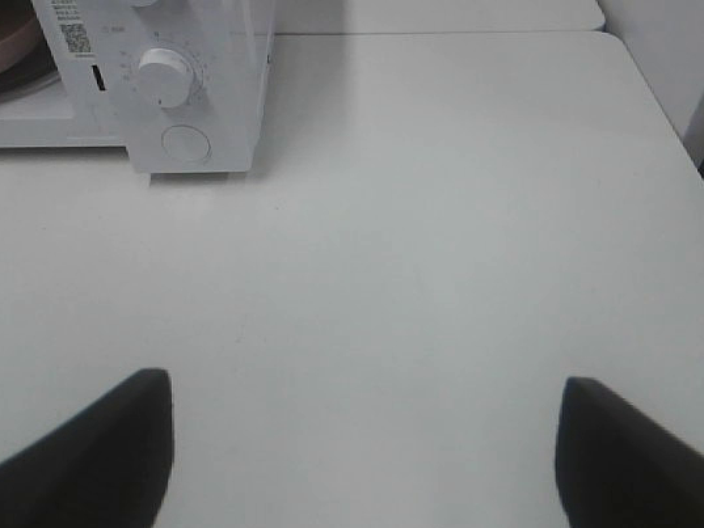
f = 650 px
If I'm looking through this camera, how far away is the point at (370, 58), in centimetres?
64.8cm
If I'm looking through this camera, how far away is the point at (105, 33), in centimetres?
42.8cm
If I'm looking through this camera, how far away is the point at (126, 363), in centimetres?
42.0cm
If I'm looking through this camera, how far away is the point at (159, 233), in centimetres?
49.5cm
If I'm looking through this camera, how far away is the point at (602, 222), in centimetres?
48.9cm
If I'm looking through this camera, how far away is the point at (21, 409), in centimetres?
40.2cm
